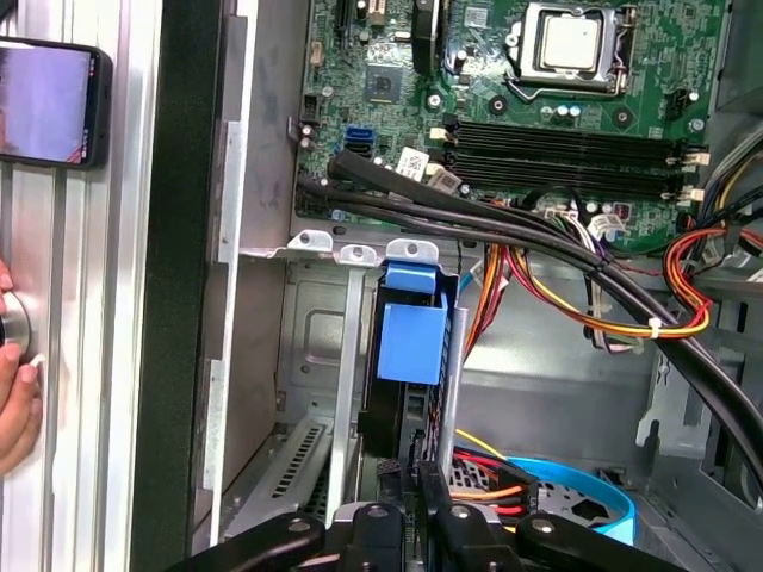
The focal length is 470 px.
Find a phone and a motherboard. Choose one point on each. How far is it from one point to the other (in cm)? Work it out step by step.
Phone: pixel (48, 101), depth ≈ 31.1 cm
Motherboard: pixel (500, 72), depth ≈ 28.9 cm
Offset across the image ≈ 29.6 cm
Depth offset = 31.1 - 28.9 = 2.2 cm
Total distance = √(offset across the image² + depth offset²) = √(29.6² + 2.2²) = 29.7 cm
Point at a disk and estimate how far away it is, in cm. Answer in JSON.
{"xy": [411, 328], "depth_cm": 16.1}
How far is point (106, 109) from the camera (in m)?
0.316
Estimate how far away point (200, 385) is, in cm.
15.3
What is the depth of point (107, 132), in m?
0.320
